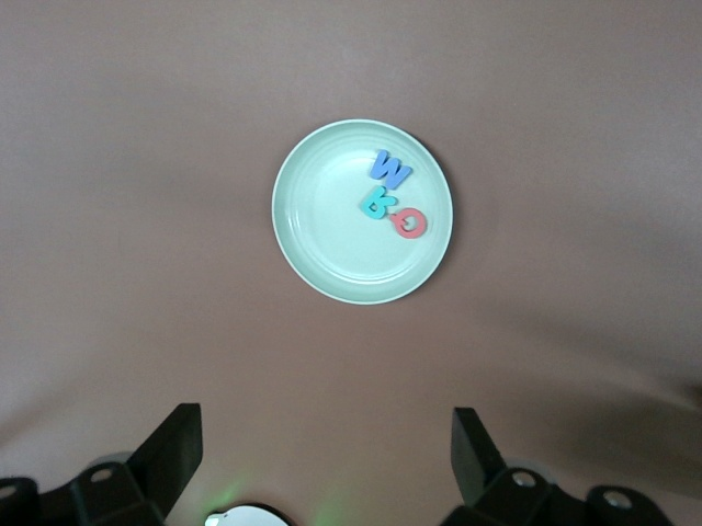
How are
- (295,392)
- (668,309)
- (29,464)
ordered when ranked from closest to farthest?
1. (668,309)
2. (295,392)
3. (29,464)

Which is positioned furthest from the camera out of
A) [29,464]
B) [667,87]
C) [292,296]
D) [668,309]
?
[29,464]

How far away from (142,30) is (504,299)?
513mm

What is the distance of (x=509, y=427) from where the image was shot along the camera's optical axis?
501 millimetres

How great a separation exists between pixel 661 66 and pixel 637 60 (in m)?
0.020

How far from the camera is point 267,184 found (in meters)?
0.500

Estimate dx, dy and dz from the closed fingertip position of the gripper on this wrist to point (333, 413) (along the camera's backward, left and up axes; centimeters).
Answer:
(-40.1, 1.7, -13.2)

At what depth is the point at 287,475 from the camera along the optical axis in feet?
2.029

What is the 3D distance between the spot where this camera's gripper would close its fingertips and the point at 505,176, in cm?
34.5

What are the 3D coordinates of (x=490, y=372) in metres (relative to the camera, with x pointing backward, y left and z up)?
(-0.488, -0.157, -0.120)

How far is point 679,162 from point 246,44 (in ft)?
1.464

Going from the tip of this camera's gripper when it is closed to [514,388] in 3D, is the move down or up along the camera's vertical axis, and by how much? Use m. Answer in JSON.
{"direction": "down", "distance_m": 0.077}

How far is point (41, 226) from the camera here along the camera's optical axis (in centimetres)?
61.3

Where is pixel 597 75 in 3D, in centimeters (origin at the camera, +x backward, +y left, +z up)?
(-38.3, -22.1, 17.5)

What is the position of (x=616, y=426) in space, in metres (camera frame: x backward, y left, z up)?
(-0.466, -0.291, -0.176)

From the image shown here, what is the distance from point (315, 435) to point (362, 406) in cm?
9.0

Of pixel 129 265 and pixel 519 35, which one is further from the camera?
pixel 129 265

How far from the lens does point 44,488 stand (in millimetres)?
792

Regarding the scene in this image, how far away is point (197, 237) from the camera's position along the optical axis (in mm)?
546

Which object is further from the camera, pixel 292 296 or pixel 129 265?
pixel 129 265

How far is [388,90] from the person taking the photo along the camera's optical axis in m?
0.434

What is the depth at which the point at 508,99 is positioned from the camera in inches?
16.03

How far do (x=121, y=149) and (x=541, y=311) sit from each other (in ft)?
1.784

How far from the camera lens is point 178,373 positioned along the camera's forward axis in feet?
2.039

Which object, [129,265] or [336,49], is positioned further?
[129,265]

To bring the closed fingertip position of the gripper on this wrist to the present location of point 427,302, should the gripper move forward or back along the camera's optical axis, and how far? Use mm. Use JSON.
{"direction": "forward", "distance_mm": 322}

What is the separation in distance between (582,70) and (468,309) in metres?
0.257
